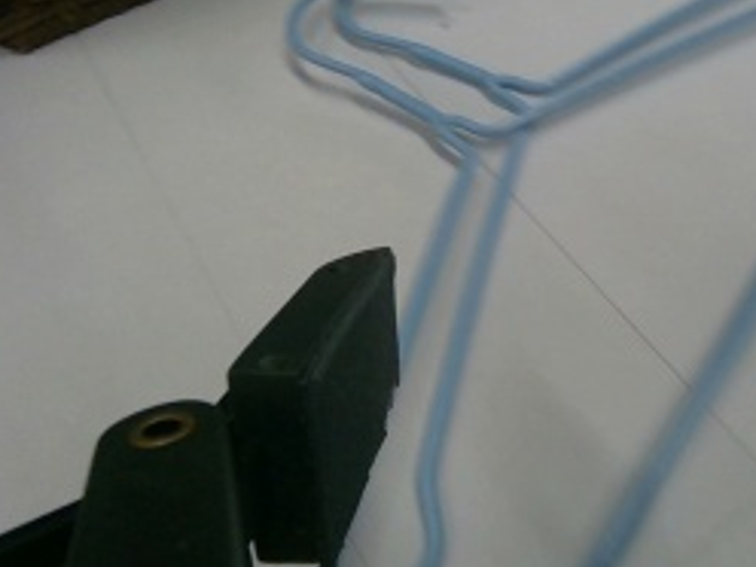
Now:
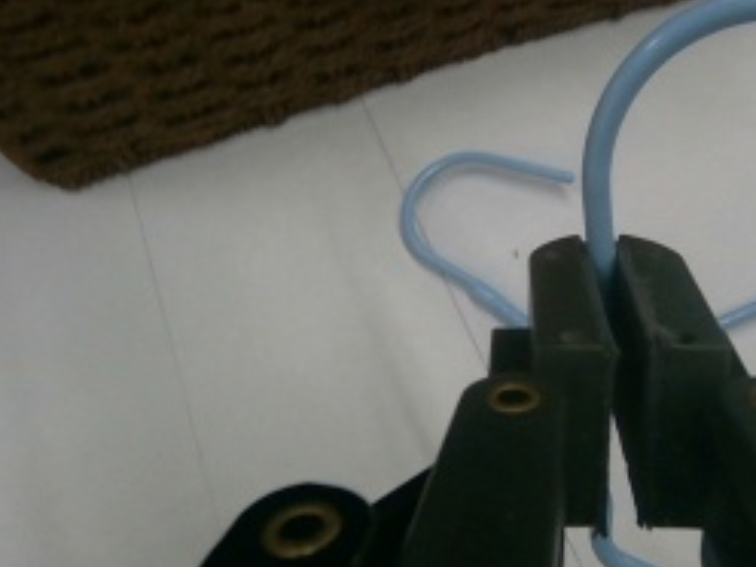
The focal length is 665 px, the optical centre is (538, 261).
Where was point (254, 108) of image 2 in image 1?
out of view
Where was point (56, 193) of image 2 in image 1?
[13, 57]
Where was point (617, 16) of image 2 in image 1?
out of view
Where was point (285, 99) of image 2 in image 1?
out of view
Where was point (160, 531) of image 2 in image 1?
[146, 281]
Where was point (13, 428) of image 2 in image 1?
out of view
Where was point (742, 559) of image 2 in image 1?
on the gripper
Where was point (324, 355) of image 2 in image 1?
[281, 128]
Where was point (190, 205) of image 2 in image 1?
[139, 46]
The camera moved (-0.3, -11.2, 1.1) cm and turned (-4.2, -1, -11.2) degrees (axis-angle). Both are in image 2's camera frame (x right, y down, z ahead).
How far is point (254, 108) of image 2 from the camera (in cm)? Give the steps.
Match in image 1: out of view, so can't triangulate
Depth ≈ 24.8 cm
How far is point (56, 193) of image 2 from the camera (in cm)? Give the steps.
Match in image 1: (13, 57)
Lens distortion: small
Without the rotation = (13, 57) rotated by (4.2, 1, 11.2) degrees = (71, -94)
Parallax in y = -94 − 193 = -287 px
Pixels from centre = -94 − 261 = -355 px
Depth = (focal length × move down − pixels from centre × move ahead) / parallax = (665 × (-11.2) − (-355) × 1.1) / (-287) = (-7448 − (-390.5)) / (-287) = -7057.5 / (-287) = 24.6 cm
